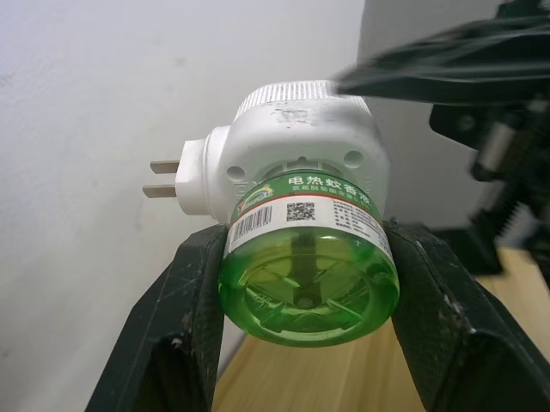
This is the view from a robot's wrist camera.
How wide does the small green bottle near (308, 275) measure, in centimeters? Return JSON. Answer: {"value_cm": 3.7}
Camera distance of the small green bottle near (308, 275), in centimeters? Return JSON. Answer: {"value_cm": 7.4}
